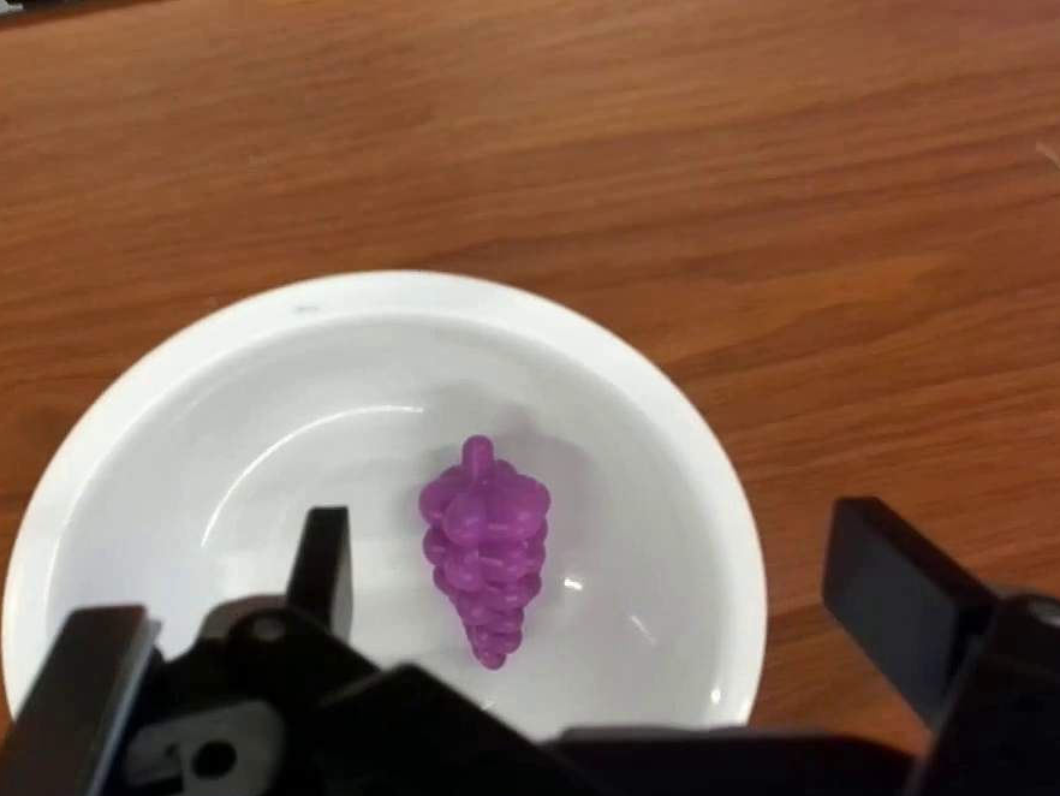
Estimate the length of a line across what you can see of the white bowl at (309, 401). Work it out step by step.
Physical size ~ 18.7 cm
Edge pixels: (41, 479), (753, 520)
Apparent size = sqrt((753 - 41)**2 + (520 - 479)**2) = 713 px
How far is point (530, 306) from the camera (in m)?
0.211
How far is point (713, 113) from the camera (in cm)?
28.2
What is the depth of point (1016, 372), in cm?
31.3
